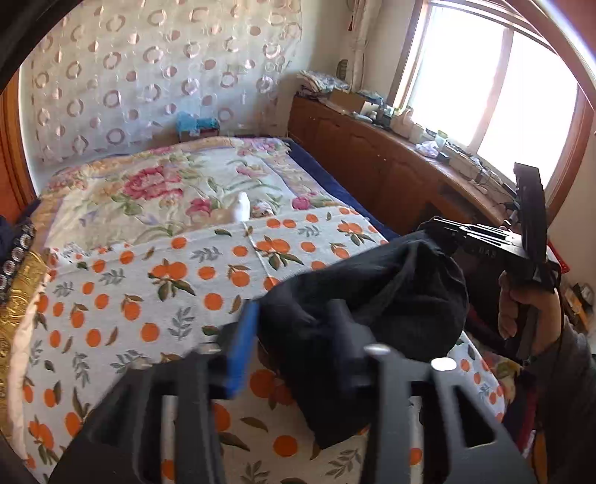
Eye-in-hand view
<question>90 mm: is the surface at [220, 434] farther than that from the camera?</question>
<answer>yes</answer>
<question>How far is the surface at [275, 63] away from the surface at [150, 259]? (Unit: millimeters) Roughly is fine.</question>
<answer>1941</answer>
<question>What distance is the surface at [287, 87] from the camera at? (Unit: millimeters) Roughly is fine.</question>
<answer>1645</answer>
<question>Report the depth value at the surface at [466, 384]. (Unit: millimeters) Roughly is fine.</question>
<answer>48</answer>
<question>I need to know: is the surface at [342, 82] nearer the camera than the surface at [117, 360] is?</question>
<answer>no</answer>
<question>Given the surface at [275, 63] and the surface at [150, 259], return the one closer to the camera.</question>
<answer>surface at [150, 259]</answer>
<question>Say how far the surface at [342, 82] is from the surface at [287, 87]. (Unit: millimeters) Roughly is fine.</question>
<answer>483</answer>
